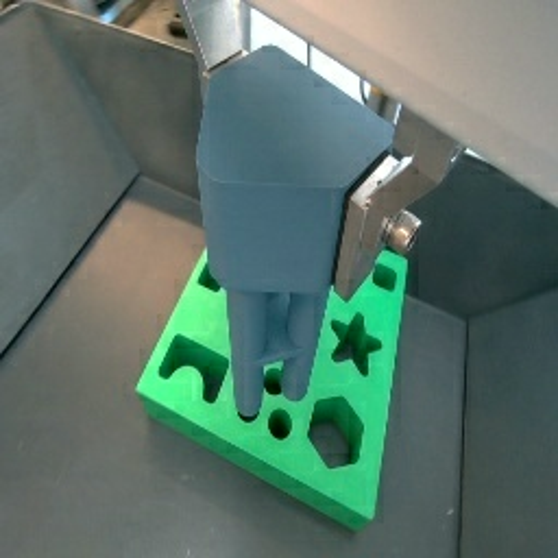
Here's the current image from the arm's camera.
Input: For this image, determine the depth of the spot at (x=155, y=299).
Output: roughly 0.424 m
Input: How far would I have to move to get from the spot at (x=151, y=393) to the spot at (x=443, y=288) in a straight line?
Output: roughly 0.358 m
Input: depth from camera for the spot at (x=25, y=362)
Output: roughly 0.375 m
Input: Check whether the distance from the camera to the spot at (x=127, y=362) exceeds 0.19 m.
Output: yes
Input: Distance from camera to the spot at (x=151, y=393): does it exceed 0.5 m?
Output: no
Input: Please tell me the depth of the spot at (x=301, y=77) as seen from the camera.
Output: roughly 0.132 m
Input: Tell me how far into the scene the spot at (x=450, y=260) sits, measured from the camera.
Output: roughly 0.411 m
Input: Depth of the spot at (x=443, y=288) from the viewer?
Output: roughly 0.431 m
